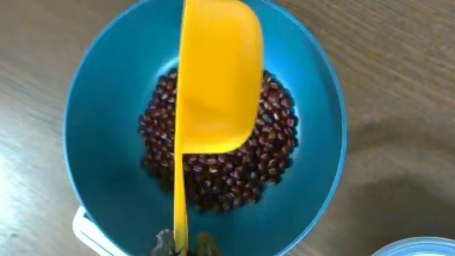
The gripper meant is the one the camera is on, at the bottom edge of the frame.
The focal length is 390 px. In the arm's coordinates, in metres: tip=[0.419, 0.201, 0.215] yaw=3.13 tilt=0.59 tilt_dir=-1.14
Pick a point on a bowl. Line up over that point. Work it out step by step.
Bowl: pixel (256, 230)
Going straight down, the gripper lands at: (264, 185)
Gap right in the image ≈ -0.003 m
Gap up in the image ≈ -0.026 m
Image right, in the arm's axes = (cos(yaw), sin(yaw)) = (cos(3.13), sin(3.13)) = (-1.000, 0.012)
Image up, in the arm's axes = (-sin(yaw), cos(yaw)) = (-0.012, -1.000)
Move = gap right * image right + gap up * image up = -0.003 * (-1.000, 0.012) + (-0.026) * (-0.012, -1.000) = (0.003, 0.026) m
Target = tip + move = (0.419, 0.201) + (0.003, 0.026) = (0.422, 0.227) m
Length of the move = sqrt(0.003^2 + 0.026^2) = 0.026 m
Lined up already (within 0.02 m)? 0.026 >= 0.02, so no
